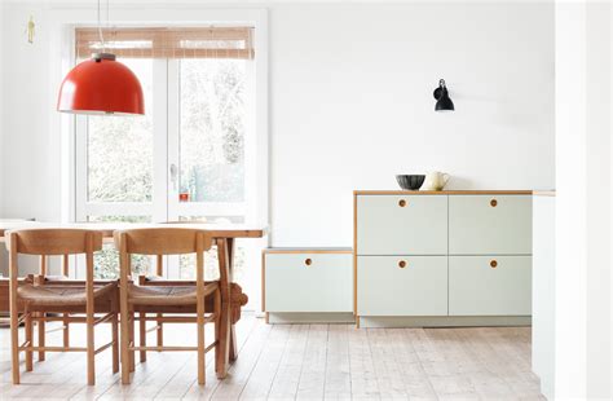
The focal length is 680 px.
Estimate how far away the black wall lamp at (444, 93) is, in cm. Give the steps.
Edge pixels: (440, 79), (444, 111)
Physical size ≈ 24.1 cm
Apparent size = √((444 - 440)² + (111 - 79)²) = 32 px
Distance from the camera = focal length × physical size / apparent size = 680 × 24.1 / 32 = 512.1 cm
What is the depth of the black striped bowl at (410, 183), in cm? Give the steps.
Edge pixels: (395, 179), (425, 178)
Physical size ≈ 21.3 cm
Apparent size = √((425 - 395)² + (179 - 178)²) = 30 px
Distance from the camera = focal length × physical size / apparent size = 680 × 21.3 / 30 = 482.8 cm
